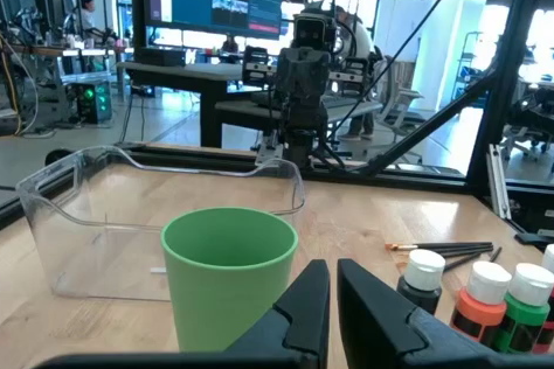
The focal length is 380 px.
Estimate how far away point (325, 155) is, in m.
0.78
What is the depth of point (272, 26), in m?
1.58
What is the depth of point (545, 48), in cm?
404.6
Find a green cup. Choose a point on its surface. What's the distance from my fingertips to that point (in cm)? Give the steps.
Where the fingertips would meet: at (329, 272), depth ≈ 11.0 cm
Green cup: at (229, 244), depth ≈ 27.6 cm
Forward = object depth - fingertip depth = 27.6 - 11.0 = 16.6 cm
Right of the fingertips ≈ -5.7 cm
Down from the fingertips ≈ 0.9 cm
Straight-line distance = √(forward² + right² + down²) = √(16.6² + (-5.7)² + 0.9²) = 17.6 cm
